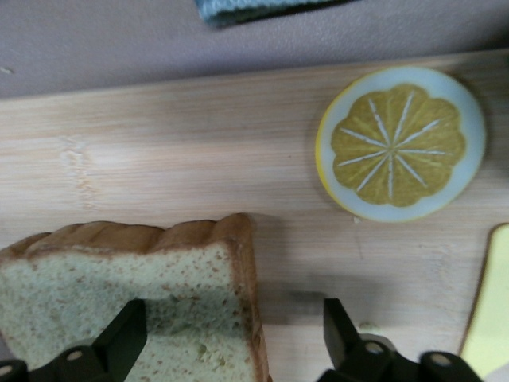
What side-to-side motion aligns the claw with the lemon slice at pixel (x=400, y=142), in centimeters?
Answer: right 6.2 centimeters
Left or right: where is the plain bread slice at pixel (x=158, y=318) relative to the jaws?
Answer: left
